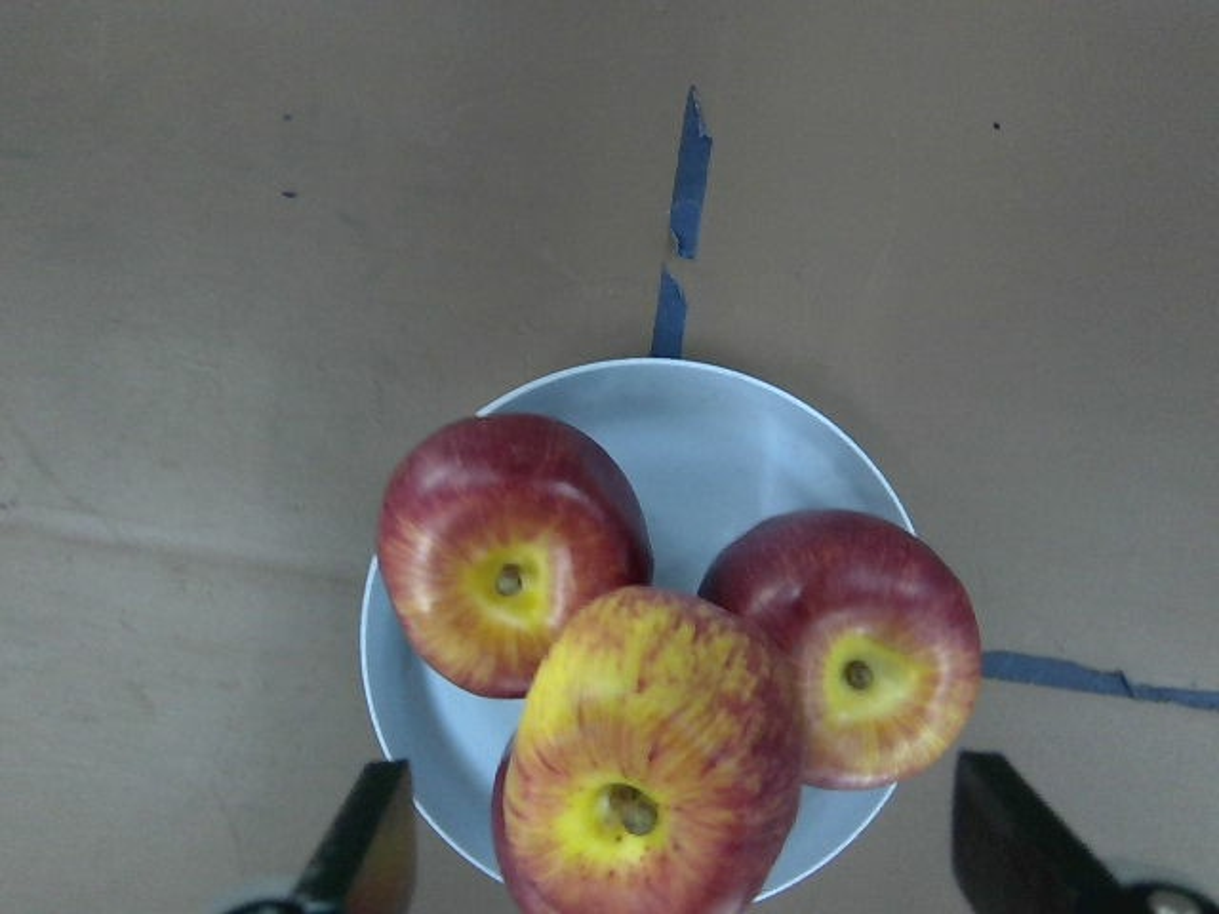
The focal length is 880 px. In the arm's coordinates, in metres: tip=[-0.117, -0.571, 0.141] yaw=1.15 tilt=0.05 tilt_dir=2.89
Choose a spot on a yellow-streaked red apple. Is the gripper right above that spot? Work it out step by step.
Yellow-streaked red apple: at (644, 798)
Going straight down, the gripper lands at: (678, 764)
Error right in the image ≈ -0.007 m
Error up in the image ≈ -0.010 m
Image right, in the arm's axes = (cos(yaw), sin(yaw)) = (cos(1.15), sin(1.15)) = (0.408, 0.913)
Image up, in the arm's axes = (-sin(yaw), cos(yaw)) = (-0.913, 0.408)
Move = error right × image right + error up × image up = -0.007 × (0.408, 0.913) + (-0.010) × (-0.913, 0.408) = (0.006, -0.010) m
New position = tip + move = (-0.117, -0.571) + (0.006, -0.010) = (-0.111, -0.581) m
Distance to move = √(0.006² + (-0.010)²) = 0.012 m
Lined up (within 0.02 m)? 0.012 < 0.02, so yes
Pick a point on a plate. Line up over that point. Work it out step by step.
Plate: at (720, 452)
Going straight down, the gripper lands at: (678, 764)
Error right in the image ≈ 0.021 m
Error up in the image ≈ 0.053 m
Image right, in the arm's axes = (cos(yaw), sin(yaw)) = (cos(1.15), sin(1.15)) = (0.408, 0.913)
Image up, in the arm's axes = (-sin(yaw), cos(yaw)) = (-0.913, 0.408)
Move = error right × image right + error up × image up = 0.021 × (0.408, 0.913) + 0.053 × (-0.913, 0.408) = (-0.040, 0.041) m
New position = tip + move = (-0.117, -0.571) + (-0.040, 0.041) = (-0.157, -0.530) m
Distance to move = √((-0.040)² + 0.041²) = 0.057 m
Lined up already (within 0.02 m)? 0.057 ≥ 0.02, so no
